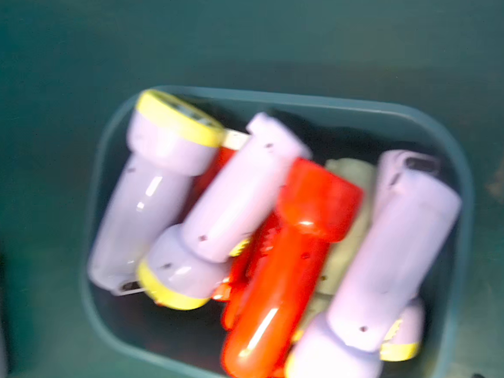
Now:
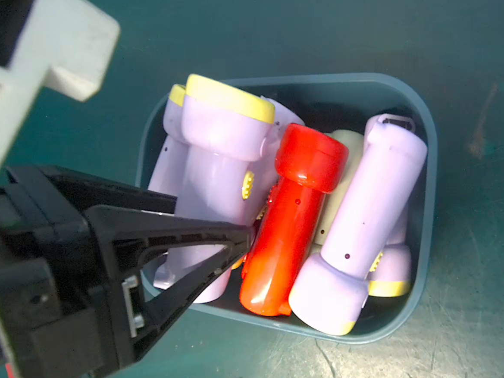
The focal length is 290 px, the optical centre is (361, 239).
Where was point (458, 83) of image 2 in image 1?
[482, 114]
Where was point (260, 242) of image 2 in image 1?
[253, 296]
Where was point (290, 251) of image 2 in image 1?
[291, 310]
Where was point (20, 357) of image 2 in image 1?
out of view
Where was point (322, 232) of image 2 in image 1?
[323, 279]
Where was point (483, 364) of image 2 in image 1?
out of view
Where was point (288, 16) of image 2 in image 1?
[286, 8]
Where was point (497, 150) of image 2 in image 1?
out of view
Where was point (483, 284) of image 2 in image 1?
[496, 339]
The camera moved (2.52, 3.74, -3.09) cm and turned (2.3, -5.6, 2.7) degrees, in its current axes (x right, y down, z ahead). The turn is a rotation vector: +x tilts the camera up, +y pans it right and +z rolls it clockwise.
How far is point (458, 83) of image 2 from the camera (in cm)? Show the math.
Match in image 1: (482, 114)
Lens distortion: small, but non-square pixels can throw off triangulation
Estimated depth ≈ 23.8 cm
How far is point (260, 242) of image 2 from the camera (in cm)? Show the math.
Match in image 1: (253, 296)
Lens distortion: small
Without the rotation = (253, 296) rotated by (-2.3, 5.6, -2.7) degrees = (286, 311)
Shift in y = 311 - 242 = 69 px
Pixels from centre = 311 - 239 = 72 px
Depth = (focal length * move down - pixels from centre * move ahead) / shift = (290 * 3.74 - 72 * (-3.09)) / 69 = (1084.6 - (-222.48)) / 69 = 1307.08 / 69 = 18.9 cm
